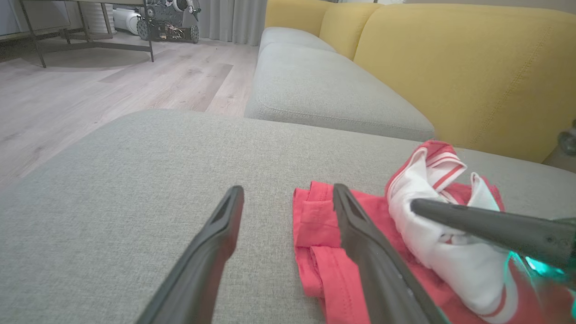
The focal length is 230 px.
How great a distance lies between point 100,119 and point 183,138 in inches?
40.16

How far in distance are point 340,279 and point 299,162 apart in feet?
0.565

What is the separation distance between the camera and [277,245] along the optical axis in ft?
0.634

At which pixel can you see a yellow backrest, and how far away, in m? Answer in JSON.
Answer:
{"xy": [453, 65], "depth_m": 0.692}

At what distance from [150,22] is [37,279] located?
319.6cm

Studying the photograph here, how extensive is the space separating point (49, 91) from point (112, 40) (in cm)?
158.4

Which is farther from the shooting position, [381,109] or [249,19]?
[249,19]

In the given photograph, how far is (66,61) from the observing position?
1.585 metres

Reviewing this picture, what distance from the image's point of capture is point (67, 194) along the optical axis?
0.698 feet

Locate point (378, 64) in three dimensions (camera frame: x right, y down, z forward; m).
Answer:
(0.460, -0.500, 1.166)

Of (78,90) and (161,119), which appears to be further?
(78,90)

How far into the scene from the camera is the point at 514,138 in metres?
0.590

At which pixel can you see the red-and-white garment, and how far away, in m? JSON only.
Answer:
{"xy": [316, 240], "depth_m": 0.180}

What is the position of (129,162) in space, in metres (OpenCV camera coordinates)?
(-0.188, 0.000, 0.263)

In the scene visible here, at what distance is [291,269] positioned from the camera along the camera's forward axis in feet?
0.583

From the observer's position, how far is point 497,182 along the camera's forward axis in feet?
1.101

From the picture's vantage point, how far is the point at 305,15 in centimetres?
247.6

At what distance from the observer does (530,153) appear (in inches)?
24.46

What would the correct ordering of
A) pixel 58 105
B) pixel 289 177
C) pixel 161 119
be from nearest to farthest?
1. pixel 289 177
2. pixel 161 119
3. pixel 58 105

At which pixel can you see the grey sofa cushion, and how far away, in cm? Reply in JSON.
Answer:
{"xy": [129, 180], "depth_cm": 23.7}
